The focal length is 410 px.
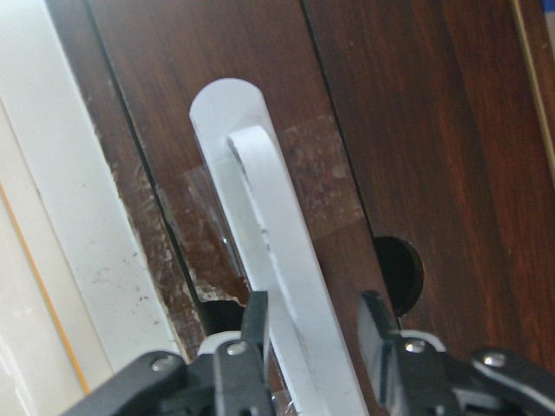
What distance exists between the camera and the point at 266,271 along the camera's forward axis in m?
0.160

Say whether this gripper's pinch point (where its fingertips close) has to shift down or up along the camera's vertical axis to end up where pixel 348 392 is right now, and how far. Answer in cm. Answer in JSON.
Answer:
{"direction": "down", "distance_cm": 2.7}

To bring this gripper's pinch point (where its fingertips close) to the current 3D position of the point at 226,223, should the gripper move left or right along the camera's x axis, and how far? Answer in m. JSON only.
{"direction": "left", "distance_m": 0.034}

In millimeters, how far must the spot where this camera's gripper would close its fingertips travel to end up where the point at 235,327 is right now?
35

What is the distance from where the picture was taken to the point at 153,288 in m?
0.165

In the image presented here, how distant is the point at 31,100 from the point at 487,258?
0.206m

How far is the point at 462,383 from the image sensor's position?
0.277 ft

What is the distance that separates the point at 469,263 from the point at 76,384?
178 mm

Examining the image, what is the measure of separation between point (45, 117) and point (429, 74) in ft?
0.519

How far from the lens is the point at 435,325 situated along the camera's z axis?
19.0 cm

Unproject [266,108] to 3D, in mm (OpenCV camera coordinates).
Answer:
(-7, -39, 160)

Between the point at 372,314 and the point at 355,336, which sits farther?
the point at 355,336

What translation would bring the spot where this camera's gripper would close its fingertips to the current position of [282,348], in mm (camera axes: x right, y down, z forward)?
(-12, 19, 6)

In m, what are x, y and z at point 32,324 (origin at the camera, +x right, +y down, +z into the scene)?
(-0.098, 0.046, 0.157)

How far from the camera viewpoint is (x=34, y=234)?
155mm

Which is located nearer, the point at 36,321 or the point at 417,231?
the point at 36,321

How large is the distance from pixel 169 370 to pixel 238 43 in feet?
0.396

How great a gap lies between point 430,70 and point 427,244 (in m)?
0.078

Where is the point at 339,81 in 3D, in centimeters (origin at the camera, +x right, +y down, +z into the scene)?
(2.3, -5.2, 17.1)

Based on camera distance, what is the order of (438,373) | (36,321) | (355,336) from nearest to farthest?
1. (438,373)
2. (36,321)
3. (355,336)

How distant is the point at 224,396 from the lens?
3.20 inches

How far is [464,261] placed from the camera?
19.1cm

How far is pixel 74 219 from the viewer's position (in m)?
0.157

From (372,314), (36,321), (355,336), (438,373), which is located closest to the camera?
(438,373)

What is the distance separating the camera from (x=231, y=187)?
0.157 metres

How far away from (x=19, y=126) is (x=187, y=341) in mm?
104

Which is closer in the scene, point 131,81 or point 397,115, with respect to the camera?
point 131,81
